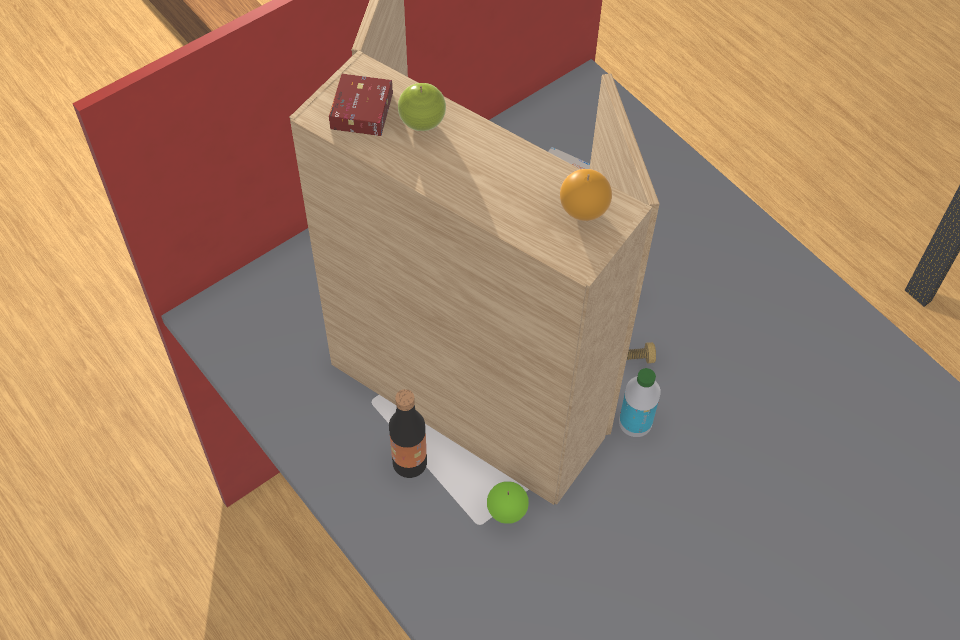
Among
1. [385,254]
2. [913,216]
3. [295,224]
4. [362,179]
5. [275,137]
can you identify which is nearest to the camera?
[362,179]

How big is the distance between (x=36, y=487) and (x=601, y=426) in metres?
1.61

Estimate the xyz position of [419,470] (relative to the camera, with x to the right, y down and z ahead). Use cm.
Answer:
(-10.4, 25.8, 218.9)

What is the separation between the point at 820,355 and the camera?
234.4 centimetres

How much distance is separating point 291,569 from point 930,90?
2364mm

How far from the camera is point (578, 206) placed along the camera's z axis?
5.350 ft

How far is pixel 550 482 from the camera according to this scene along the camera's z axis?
2117 millimetres

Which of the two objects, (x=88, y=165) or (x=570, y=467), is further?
(x=88, y=165)

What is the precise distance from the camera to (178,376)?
2.55 metres

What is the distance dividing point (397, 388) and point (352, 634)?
0.94 metres

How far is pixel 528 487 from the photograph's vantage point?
2.19m

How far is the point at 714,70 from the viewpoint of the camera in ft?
12.72

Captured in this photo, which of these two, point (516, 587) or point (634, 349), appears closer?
point (516, 587)

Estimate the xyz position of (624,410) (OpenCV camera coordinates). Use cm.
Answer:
(25.0, 15.6, 220.3)

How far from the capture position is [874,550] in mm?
2139

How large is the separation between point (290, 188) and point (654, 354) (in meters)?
0.73

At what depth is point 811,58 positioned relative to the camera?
12.826ft

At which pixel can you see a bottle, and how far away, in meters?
(640, 404), 2.152 meters
